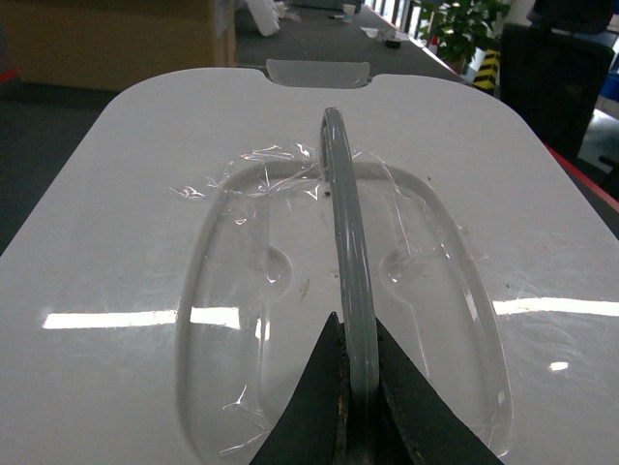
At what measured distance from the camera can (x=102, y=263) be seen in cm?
14.0

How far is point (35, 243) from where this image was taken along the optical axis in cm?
14.7

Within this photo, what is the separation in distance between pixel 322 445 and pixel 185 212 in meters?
0.120

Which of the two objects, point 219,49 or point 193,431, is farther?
point 219,49

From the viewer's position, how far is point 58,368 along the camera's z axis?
11.4cm

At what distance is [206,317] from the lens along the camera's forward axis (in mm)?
129

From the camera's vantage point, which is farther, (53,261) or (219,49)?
(219,49)

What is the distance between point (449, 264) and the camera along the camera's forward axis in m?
0.149

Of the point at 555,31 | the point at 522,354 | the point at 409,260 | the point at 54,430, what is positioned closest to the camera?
the point at 54,430

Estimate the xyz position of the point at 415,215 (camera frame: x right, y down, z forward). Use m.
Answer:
(0.042, -0.011, 0.168)

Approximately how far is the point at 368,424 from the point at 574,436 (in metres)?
0.077

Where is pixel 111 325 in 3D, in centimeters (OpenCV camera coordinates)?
(-6.6, 2.7, 12.3)

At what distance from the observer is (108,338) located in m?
0.120

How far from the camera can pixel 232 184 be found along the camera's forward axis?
0.170 m

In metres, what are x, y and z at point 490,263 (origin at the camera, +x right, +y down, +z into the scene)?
(0.068, 0.008, 0.154)

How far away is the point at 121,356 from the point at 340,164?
0.087m

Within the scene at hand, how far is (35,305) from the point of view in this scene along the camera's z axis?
129 millimetres

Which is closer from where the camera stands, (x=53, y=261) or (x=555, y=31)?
(x=53, y=261)

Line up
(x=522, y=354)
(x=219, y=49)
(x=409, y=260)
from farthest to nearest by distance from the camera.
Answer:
1. (x=219, y=49)
2. (x=409, y=260)
3. (x=522, y=354)

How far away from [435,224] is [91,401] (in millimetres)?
138

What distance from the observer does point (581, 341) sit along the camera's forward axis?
0.133 meters

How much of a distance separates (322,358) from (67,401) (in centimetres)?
8.0
